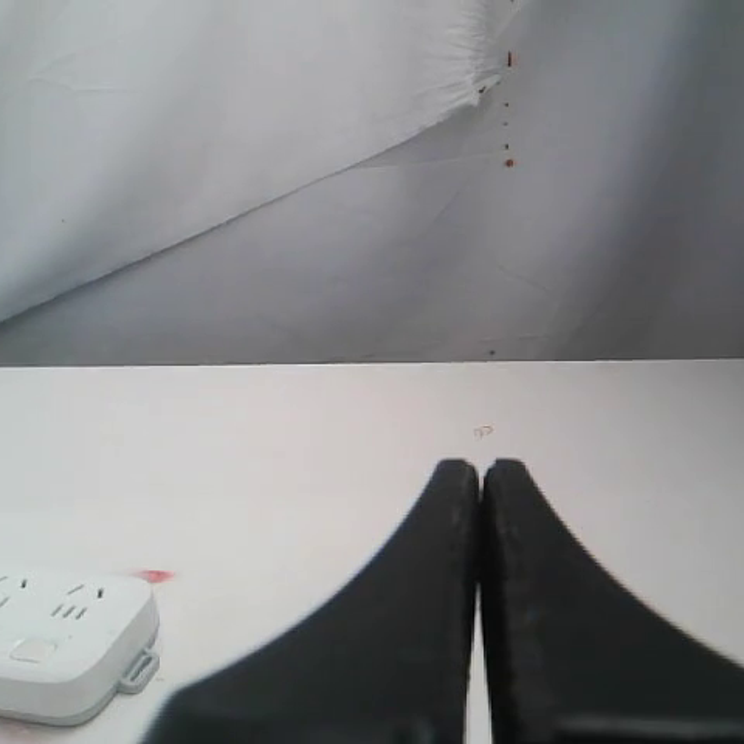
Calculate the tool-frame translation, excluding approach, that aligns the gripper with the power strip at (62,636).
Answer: You'd move 186 mm to the left and 177 mm down.
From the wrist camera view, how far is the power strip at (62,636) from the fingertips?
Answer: 317 mm from the fingertips.
